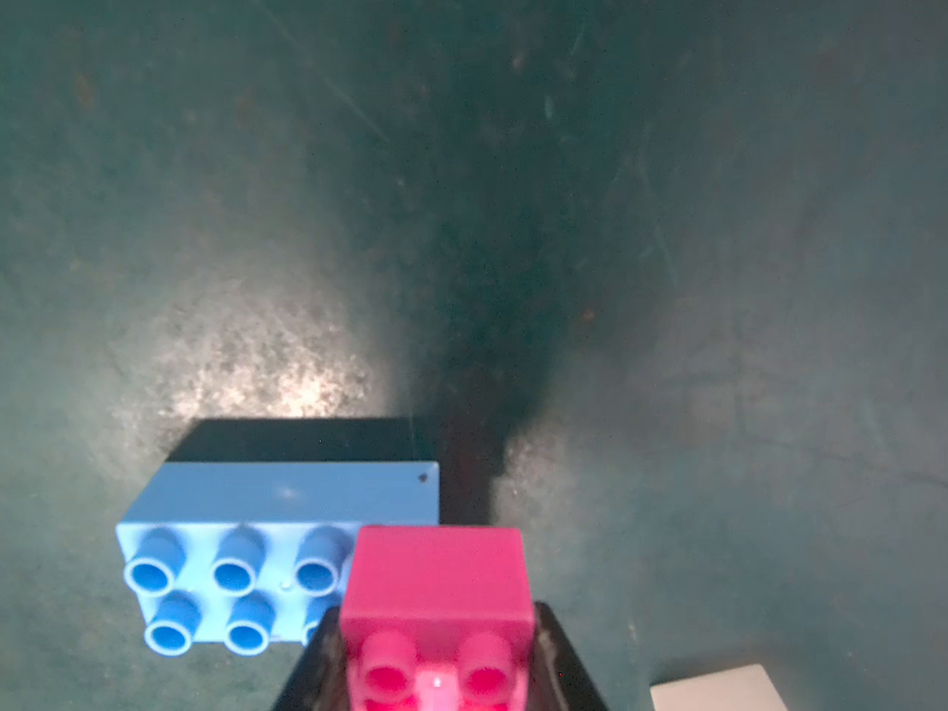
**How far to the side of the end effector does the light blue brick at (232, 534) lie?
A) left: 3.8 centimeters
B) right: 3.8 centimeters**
A) left: 3.8 centimeters

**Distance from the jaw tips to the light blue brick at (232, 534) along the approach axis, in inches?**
0.5 inches.

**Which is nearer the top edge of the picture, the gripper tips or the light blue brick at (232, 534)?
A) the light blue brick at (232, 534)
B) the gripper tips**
A) the light blue brick at (232, 534)

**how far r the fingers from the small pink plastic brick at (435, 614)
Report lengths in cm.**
2.0 centimeters.

